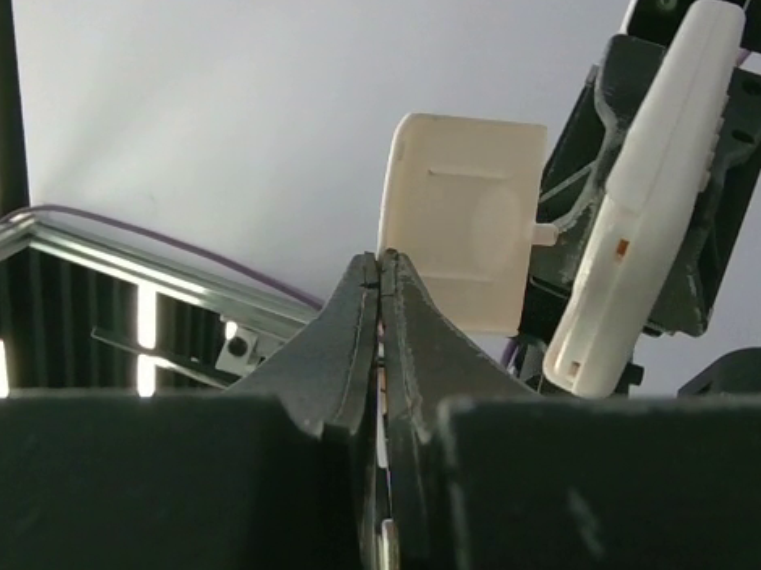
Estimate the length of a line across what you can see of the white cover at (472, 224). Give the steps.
Actual size ≈ 3.4 cm
Opposite edges: (381, 215), (534, 231)
Apparent size = √((534 - 381)² + (231 - 215)²) = 154 px
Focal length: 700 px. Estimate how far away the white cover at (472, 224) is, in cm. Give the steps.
Depth = focal length · actual size / apparent size = 700 · 3.4 / 154 = 15.5 cm
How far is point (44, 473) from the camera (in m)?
0.03
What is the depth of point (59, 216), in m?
0.93
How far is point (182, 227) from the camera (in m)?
0.87
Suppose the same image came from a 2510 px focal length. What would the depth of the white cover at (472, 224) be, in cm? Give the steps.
Depth = focal length · actual size / apparent size = 2510 · 3.4 / 154 = 55.4 cm
